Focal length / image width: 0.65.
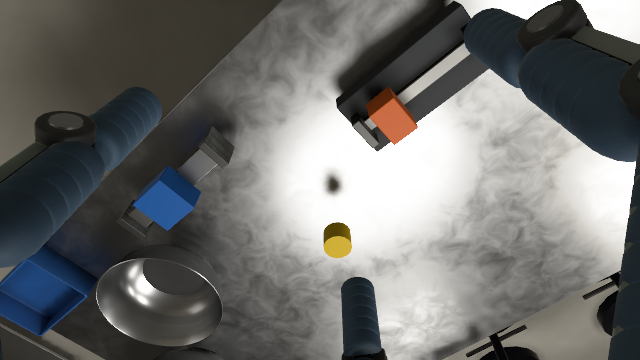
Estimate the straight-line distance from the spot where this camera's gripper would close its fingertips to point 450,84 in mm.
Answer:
622

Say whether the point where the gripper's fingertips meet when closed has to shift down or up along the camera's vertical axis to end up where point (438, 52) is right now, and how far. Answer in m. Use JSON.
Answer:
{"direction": "up", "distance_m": 0.204}

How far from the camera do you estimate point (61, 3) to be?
144.6cm

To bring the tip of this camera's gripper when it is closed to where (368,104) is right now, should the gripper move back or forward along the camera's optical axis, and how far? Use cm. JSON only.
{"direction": "forward", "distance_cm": 55.4}

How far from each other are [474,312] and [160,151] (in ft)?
2.887

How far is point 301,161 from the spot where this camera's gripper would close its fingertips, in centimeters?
71.3

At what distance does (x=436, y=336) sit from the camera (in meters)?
1.159

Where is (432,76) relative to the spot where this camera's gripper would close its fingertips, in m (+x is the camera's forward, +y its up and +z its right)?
(0.539, 0.166, 0.187)

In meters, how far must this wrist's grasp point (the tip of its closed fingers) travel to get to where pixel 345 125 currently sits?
0.678

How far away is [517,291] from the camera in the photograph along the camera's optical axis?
42.16 inches

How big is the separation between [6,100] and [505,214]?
1.813 meters

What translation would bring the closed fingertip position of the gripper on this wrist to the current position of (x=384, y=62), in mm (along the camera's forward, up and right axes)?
(564, 196, 110)

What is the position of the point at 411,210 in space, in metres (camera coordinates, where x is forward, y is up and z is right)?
(0.942, -0.069, 0.206)

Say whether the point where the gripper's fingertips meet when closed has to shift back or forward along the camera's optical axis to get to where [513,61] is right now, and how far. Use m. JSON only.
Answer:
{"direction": "back", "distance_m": 0.059}

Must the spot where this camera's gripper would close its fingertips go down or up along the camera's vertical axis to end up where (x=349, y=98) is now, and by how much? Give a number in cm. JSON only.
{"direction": "up", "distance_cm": 13.5}

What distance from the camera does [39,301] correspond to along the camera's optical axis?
1.082 meters

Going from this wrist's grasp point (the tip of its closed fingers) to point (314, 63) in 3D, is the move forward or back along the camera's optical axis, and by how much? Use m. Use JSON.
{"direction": "forward", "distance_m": 0.606}

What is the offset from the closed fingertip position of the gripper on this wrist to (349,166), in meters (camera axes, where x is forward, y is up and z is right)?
(0.717, 0.020, 0.060)

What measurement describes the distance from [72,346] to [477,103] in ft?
8.395

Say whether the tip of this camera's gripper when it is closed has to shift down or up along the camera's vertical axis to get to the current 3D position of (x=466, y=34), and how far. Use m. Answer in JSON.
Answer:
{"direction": "up", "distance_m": 0.039}
